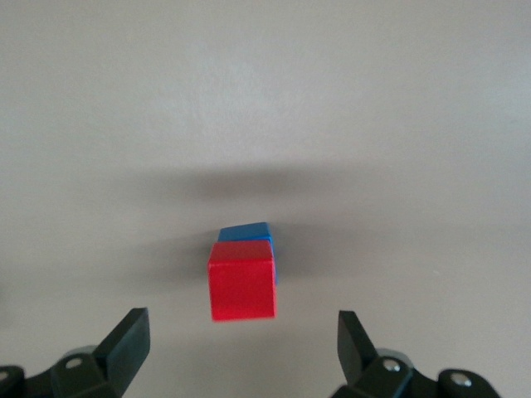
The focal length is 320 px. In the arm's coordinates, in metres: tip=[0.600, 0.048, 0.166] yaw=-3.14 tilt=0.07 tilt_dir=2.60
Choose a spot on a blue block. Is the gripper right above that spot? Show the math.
Blue block: at (246, 231)
Spot straight below the gripper: (245, 265)
Gap right in the picture ≈ 0.001 m
Gap up in the picture ≈ 0.008 m
Picture right, in the arm's axes = (cos(yaw), sin(yaw)) = (cos(-3.14), sin(-3.14)) = (-1.000, -0.002)
Picture up, in the arm's axes = (-sin(yaw), cos(yaw)) = (0.002, -1.000)
Move = gap right · picture right + gap up · picture up = 0.001 · (-1.000, -0.002) + 0.008 · (0.002, -1.000) = (-0.001, -0.008) m
Target = tip + move = (0.600, 0.048) + (-0.001, -0.008) = (0.599, 0.040) m
Distance to move = √((-0.001)² + (-0.008)²) = 0.008 m
Lined up (within 0.02 m)? 0.008 < 0.02, so yes
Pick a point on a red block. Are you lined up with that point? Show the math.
Red block: at (242, 279)
Spot straight below the gripper: (245, 265)
Gap right in the picture ≈ -0.003 m
Gap up in the picture ≈ -0.011 m
Picture right, in the arm's axes = (cos(yaw), sin(yaw)) = (cos(-3.14), sin(-3.14)) = (-1.000, -0.002)
Picture up, in the arm's axes = (-sin(yaw), cos(yaw)) = (0.002, -1.000)
Move = gap right · picture right + gap up · picture up = -0.003 · (-1.000, -0.002) + (-0.011) · (0.002, -1.000) = (0.003, 0.011) m
Target = tip + move = (0.600, 0.048) + (0.003, 0.011) = (0.603, 0.059) m
Distance to move = √(0.003² + 0.011²) = 0.011 m
Lined up (within 0.02 m)? 0.011 < 0.02, so yes
